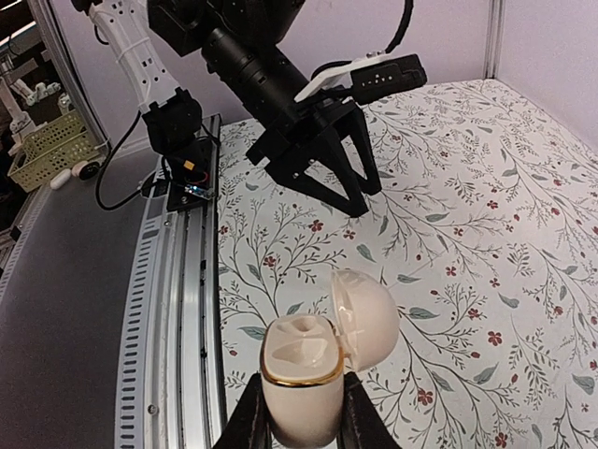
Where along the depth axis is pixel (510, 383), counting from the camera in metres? 0.232 m.
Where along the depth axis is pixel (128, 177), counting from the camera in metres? 0.585 m.
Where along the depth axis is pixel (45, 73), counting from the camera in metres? 0.801 m.
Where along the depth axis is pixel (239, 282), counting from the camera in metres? 0.370 m.
